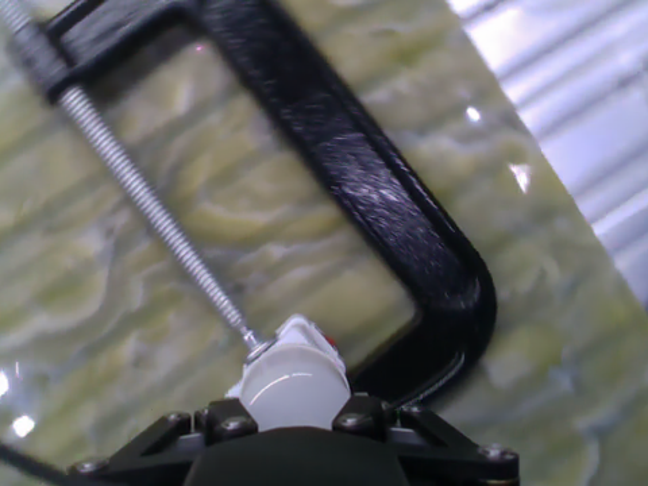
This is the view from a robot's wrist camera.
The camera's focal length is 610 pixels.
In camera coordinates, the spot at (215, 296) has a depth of 0.323m.
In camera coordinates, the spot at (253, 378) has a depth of 0.236m.
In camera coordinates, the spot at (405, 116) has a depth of 0.342m.
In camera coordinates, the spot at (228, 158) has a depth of 0.342m.
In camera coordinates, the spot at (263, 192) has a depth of 0.343m.
